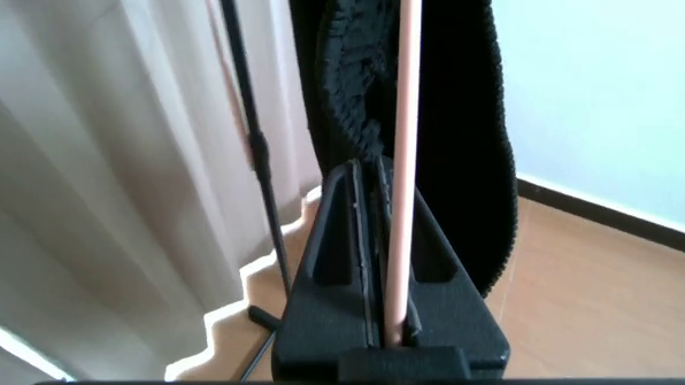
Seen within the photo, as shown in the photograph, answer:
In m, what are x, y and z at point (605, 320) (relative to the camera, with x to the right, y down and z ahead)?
(0.878, 0.427, 1.250)

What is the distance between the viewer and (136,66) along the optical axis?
26.00 inches

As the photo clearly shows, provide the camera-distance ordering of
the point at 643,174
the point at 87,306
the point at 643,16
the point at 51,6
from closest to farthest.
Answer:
the point at 51,6
the point at 87,306
the point at 643,16
the point at 643,174

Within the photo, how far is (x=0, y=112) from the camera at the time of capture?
51.8 centimetres

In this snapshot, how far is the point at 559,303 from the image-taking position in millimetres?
1295

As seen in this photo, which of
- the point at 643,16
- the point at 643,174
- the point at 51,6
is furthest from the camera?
the point at 643,174

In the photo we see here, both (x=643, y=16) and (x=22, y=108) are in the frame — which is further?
(x=643, y=16)

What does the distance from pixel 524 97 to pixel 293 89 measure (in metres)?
0.875

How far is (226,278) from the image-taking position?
1.184 meters

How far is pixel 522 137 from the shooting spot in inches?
59.10

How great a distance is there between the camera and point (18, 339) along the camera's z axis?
2.178 ft

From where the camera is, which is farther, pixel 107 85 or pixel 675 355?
pixel 675 355

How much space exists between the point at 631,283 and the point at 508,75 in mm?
871

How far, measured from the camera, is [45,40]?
0.535 meters

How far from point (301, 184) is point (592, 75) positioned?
1.071m

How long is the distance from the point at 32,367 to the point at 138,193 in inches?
14.79

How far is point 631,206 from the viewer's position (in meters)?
1.447

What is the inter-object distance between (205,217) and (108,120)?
0.369m

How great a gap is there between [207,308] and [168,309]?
233mm

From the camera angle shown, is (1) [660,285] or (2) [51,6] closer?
(2) [51,6]

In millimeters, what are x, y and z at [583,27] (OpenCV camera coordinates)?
(761, -524, 1171)

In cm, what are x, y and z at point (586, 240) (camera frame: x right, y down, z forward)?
(96.5, 19.1, 147.6)

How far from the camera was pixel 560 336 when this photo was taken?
1.216 metres
